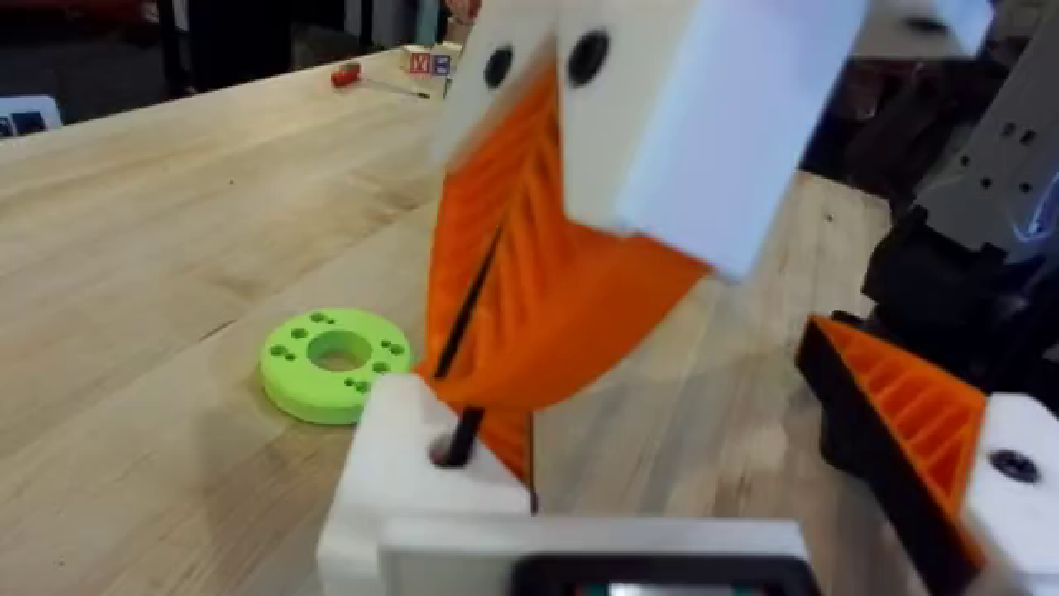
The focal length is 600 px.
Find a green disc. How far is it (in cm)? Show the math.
Position in the image: (336, 346)
Edge pixels: (282, 408), (376, 317)
Size in the image = sqrt((376 - 282)^2 + (408 - 317)^2) = 131 px
Actual size ≈ 8.4 cm
Depth = focal length * actual size / size in the image = 600 * 8.4 / 131 = 38.5 cm
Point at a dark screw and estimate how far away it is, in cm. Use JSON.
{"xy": [593, 43], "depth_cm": 12.8}
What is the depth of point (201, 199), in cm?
50.5
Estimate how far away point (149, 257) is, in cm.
43.3
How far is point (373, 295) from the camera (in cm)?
44.9
